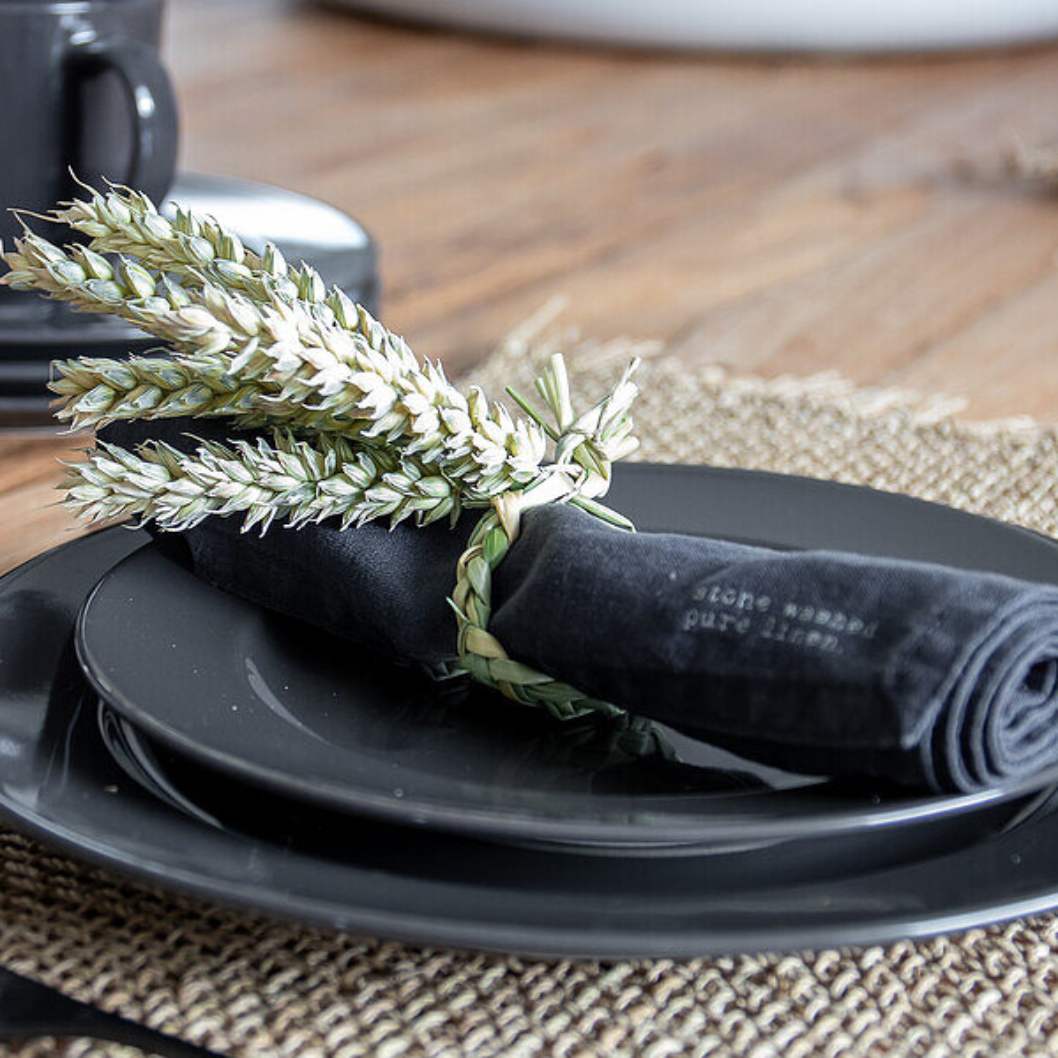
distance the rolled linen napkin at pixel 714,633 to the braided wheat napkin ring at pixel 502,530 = 6.0 cm
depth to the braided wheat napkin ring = 62.2 cm
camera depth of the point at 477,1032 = 57.0 cm
